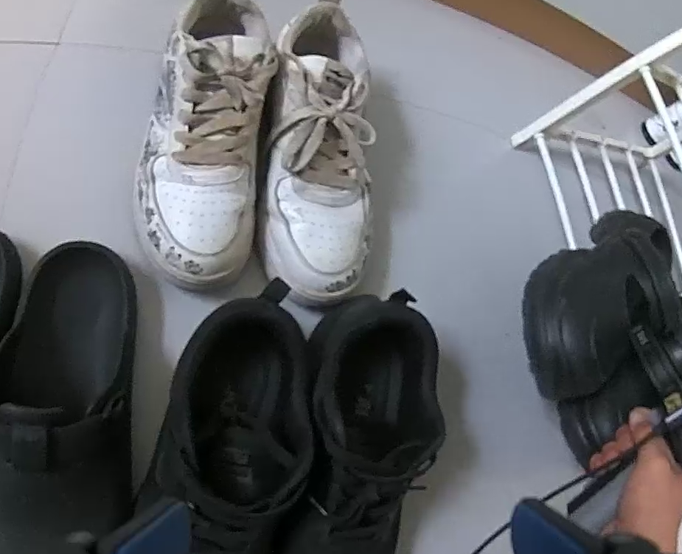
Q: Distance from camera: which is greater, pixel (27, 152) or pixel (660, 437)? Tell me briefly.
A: For pixel (27, 152) versus pixel (660, 437), the deeper object is pixel (27, 152).
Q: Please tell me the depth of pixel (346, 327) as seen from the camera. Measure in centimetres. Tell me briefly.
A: In camera coordinates, pixel (346, 327) has a depth of 40.4 cm.
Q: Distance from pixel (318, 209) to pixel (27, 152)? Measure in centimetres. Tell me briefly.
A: A straight line from pixel (27, 152) to pixel (318, 209) would be 27.9 cm long.
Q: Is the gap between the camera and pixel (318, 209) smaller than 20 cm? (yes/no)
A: No
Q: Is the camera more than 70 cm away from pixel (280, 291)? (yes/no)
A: No
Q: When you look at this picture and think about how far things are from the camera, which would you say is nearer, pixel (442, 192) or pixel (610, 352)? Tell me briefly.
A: Of the two, pixel (442, 192) and pixel (610, 352), the one nearest the camera is pixel (610, 352).
